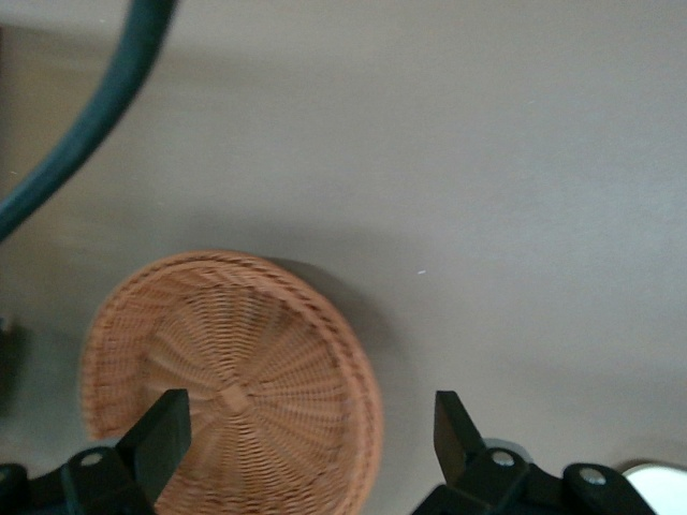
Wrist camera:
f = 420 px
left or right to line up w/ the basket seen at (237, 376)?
I'm going with left.
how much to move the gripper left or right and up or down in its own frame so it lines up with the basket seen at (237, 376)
The gripper should go 9.2cm left and 9.5cm down.
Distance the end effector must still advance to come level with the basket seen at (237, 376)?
22.6cm in the pointing direction.
